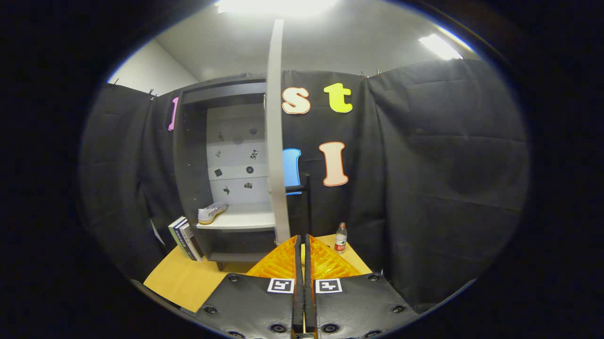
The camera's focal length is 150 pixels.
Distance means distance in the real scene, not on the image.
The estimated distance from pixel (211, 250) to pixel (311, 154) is 74 cm.
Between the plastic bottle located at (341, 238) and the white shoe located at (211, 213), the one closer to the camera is the white shoe.
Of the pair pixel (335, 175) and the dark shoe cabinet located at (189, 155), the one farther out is pixel (335, 175).
